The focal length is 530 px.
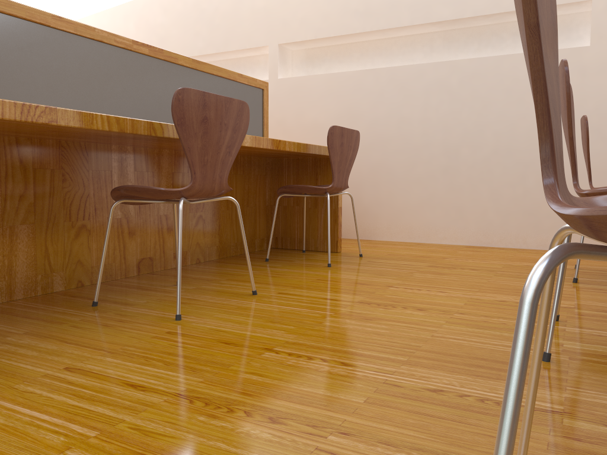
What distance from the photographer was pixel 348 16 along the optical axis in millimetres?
3743

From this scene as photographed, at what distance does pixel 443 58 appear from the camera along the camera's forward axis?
3.67m

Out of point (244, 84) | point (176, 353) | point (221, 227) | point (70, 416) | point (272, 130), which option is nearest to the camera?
point (70, 416)

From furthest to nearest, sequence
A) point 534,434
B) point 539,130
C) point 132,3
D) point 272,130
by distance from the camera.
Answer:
point 132,3
point 272,130
point 534,434
point 539,130

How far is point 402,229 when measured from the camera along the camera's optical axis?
3665 mm

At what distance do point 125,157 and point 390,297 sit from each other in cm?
124

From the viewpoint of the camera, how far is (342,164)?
2677 millimetres

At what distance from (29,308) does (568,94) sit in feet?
5.42

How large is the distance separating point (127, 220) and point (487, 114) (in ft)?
7.62

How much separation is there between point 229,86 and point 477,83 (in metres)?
1.60

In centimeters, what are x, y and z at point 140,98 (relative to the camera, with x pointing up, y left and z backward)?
(57, 72, -233)

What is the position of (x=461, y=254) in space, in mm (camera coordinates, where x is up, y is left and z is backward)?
(-155, -910, -3026)

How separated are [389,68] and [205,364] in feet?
9.65

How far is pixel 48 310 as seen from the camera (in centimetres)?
166

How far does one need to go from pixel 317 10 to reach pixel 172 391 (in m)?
3.43

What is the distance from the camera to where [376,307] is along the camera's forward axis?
172cm

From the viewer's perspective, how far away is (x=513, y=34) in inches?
136

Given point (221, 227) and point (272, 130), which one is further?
point (272, 130)

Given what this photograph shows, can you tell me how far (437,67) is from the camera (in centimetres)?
348

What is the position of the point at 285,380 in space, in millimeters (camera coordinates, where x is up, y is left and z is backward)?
(-315, 37, -1085)

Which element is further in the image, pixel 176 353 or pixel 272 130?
pixel 272 130

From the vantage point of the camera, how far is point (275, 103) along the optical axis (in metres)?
4.08

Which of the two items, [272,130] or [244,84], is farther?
[272,130]
